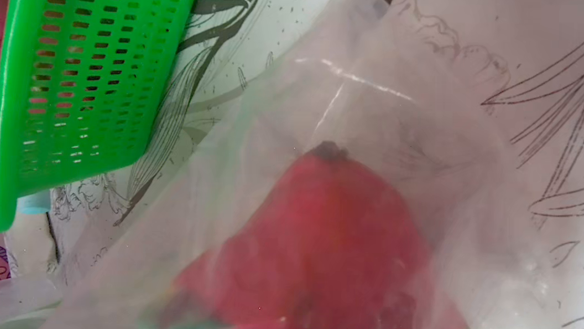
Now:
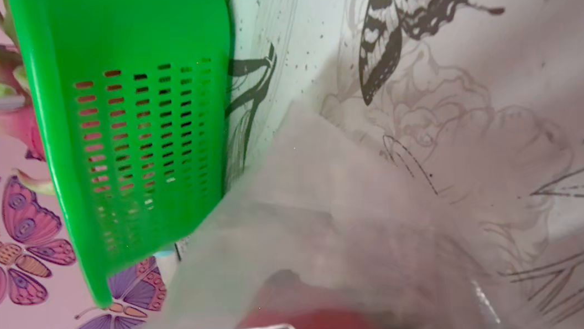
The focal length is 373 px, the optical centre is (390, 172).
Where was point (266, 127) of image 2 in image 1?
[230, 64]
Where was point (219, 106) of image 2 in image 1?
[175, 38]
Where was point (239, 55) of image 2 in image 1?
out of view
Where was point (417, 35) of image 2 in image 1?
out of view
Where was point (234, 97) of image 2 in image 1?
[192, 34]
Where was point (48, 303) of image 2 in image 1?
out of view
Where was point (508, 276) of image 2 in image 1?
[456, 167]
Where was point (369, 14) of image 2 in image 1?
out of view
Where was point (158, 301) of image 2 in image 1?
out of view
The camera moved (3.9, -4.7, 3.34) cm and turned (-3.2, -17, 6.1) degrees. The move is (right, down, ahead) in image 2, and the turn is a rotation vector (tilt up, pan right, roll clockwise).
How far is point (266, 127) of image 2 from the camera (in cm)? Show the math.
In image 1: (230, 64)
Lens distortion: small, but non-square pixels can throw off triangulation
Depth ≈ 22.7 cm
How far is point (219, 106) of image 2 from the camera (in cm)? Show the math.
In image 1: (175, 38)
Lens distortion: small, but non-square pixels can throw off triangulation
Depth ≈ 25.1 cm
